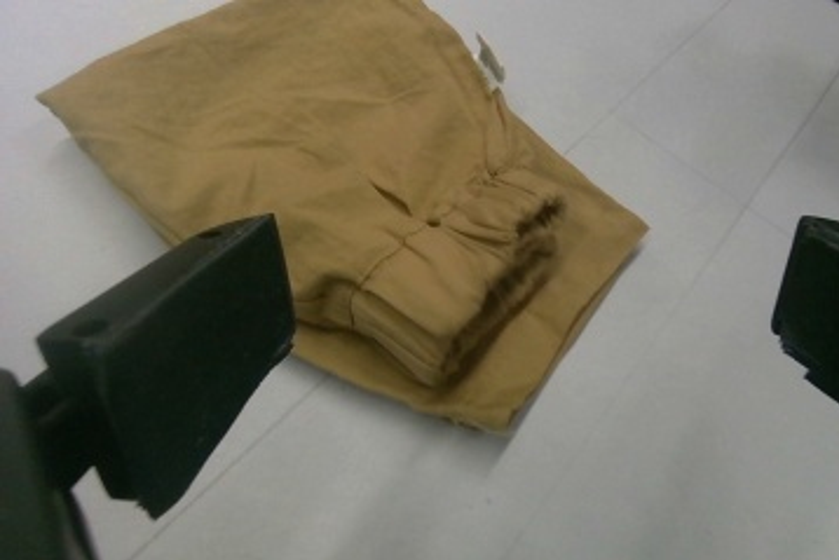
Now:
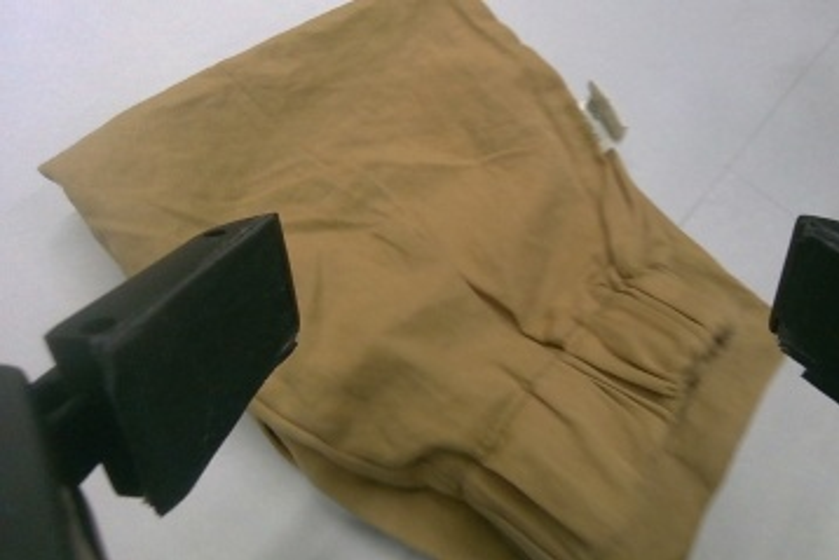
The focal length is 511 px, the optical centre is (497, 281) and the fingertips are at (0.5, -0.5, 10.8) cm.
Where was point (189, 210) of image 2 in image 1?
[153, 129]
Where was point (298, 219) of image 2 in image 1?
[241, 138]
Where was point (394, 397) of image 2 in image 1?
[302, 249]
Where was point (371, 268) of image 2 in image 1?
[294, 170]
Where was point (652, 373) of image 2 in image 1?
[494, 228]
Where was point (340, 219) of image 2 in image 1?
[273, 137]
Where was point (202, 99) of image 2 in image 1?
[165, 50]
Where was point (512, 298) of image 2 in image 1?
[404, 193]
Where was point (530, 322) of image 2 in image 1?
[419, 211]
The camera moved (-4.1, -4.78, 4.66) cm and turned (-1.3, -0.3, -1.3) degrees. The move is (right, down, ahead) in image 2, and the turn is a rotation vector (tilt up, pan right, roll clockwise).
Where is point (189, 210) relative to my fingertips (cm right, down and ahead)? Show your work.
Match in image 1: (153, 129)
Lens distortion: small
Corrected for the turn = (153, 129) rotated by (1.3, 0.3, 1.3) degrees = (158, 109)
Disparity in y = 109 − 210 = -101 px
Pixels from centre = 109 − 281 = -172 px
Depth = (focal length × move down − pixels from centre × move ahead) / disparity = (511 × (-4.78) − (-172) × 4.66) / (-101) = (-2442.58 − (-801.52)) / (-101) = -1641.06 / (-101) = 16.2 cm
Right of the camera = (x − centre x) × depth / focal length = (189 − 497) × 16.2 / 511 = -9.8 cm
Down from the camera = (y − centre y) × depth / focal length = (210 − 281) × 16.2 / 511 = -2.3 cm
Offset = (right, down, depth) − fingertips = (-9.8, -2.3, 16.2) − (0.5, -0.5, 10.8) = (-10.3, -1.8, 5.4) cm
Is that point where the fingertips would close? no
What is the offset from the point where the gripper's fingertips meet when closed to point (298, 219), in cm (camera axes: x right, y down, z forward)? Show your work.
Match in image 1: (241, 138)
Lens distortion: small
Corrected for the turn = (241, 138) rotated by (1.3, 0.3, 1.3) degrees = (246, 120)
Disparity in y = 120 − 219 = -99 px
Pixels from centre = 120 − 281 = -161 px
Depth = (focal length × move down − pixels from centre × move ahead) / disparity = (511 × (-4.78) − (-161) × 4.66) / (-99) = (-2442.58 − (-750.26)) / (-99) = -1692.32 / (-99) = 17.1 cm
Right of the camera = (x − centre x) × depth / focal length = (298 − 497) × 17.1 / 511 = -6.7 cm
Down from the camera = (y − centre y) × depth / focal length = (219 − 281) × 17.1 / 511 = -2.1 cm
Offset = (right, down, depth) − fingertips = (-6.7, -2.1, 17.1) − (0.5, -0.5, 10.8) = (-7.2, -1.6, 6.3) cm
Is that point where the fingertips would close? no
